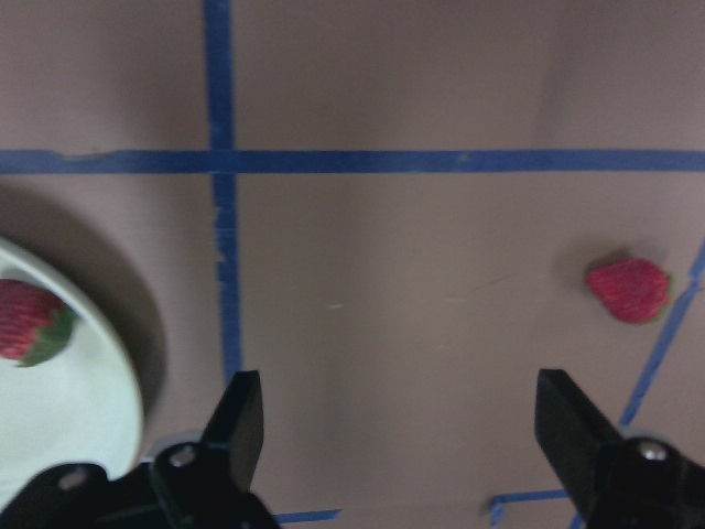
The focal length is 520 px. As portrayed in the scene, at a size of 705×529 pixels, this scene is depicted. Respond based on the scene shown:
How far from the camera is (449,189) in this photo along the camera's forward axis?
224 millimetres

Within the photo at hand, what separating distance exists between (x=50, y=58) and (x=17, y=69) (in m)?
0.013

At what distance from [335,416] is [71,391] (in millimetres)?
133

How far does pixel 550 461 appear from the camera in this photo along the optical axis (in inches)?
5.32

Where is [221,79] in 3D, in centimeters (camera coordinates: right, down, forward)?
(-5.1, -6.7, 19.0)

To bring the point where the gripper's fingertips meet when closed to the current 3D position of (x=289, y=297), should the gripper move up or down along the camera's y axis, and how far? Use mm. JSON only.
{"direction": "up", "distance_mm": 23}

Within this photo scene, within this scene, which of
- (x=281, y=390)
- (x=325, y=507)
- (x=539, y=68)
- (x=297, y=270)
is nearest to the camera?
(x=539, y=68)

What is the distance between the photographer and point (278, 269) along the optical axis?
234 millimetres

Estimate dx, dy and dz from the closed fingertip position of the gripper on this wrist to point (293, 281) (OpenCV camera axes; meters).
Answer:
(-0.043, -0.030, 0.079)

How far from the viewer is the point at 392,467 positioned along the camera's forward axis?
316mm

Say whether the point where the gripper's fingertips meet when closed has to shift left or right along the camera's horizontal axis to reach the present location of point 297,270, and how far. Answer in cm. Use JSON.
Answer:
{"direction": "left", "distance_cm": 4.0}

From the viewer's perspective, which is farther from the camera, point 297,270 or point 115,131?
point 297,270

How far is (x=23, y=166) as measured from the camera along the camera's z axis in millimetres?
196

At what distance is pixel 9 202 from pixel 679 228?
30.0 cm

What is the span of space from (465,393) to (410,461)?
60 millimetres

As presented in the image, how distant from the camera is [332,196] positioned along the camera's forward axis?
0.719ft

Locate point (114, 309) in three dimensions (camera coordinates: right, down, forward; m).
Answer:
(-0.112, 0.021, 0.232)

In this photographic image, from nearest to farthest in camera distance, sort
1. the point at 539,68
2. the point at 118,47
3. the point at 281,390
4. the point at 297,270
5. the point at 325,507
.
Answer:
the point at 118,47, the point at 539,68, the point at 297,270, the point at 281,390, the point at 325,507

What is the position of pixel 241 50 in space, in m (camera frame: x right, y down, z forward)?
(-0.043, -0.077, 0.186)

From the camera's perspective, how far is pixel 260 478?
0.305 metres

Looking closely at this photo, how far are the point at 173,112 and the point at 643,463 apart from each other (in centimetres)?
18.3

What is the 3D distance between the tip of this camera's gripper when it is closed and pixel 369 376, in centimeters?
11.7

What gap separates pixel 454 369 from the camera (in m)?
0.280

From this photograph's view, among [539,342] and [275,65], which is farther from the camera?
[539,342]

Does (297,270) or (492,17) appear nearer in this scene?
(492,17)

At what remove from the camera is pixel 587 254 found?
253mm
